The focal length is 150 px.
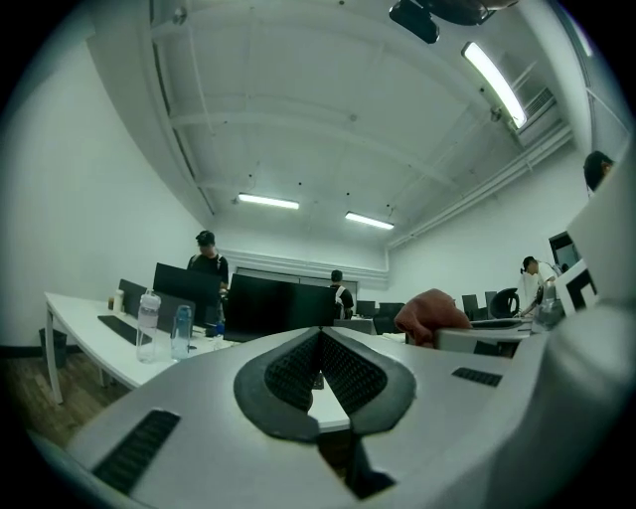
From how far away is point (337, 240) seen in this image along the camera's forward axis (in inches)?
162.74

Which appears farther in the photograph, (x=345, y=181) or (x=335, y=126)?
(x=345, y=181)

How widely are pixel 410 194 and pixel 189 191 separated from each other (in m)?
4.850

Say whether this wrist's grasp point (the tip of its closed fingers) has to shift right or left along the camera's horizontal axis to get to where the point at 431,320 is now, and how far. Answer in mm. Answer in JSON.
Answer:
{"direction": "right", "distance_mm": 119}

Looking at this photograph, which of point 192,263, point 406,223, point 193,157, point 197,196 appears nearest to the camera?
point 192,263

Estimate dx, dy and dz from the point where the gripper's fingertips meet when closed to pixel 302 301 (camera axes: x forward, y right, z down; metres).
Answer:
(0.726, -0.102, 0.227)

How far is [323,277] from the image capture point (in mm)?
4128

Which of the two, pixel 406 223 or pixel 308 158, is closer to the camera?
pixel 308 158

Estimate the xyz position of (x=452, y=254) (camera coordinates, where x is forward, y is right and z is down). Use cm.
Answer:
(251.5, 278.2, 3.9)

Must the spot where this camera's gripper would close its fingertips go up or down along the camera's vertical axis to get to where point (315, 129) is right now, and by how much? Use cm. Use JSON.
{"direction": "up", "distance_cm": 182.6}

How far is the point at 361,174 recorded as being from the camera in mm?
2656

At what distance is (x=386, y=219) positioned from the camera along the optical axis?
382.2 centimetres

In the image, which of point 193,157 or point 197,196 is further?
point 197,196

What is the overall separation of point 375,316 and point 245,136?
132.57 inches

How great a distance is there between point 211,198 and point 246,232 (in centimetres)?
133.9

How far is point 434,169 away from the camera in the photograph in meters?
2.115

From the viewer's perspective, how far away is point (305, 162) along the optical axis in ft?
8.236

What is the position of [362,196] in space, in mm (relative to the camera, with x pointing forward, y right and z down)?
(3205, 979, -1288)

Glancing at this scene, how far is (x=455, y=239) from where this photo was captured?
97.86 inches

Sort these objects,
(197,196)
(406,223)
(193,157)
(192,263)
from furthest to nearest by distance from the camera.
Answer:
(406,223) > (197,196) > (193,157) > (192,263)

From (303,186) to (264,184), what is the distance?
0.859 m

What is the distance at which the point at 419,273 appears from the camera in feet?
10.647

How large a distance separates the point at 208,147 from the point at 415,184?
4138 mm

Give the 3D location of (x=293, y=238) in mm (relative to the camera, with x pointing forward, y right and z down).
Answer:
(3919, -669, -399)

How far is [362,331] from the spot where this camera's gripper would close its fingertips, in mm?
1019

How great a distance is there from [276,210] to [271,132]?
6.407 ft

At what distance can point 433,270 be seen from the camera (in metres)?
2.889
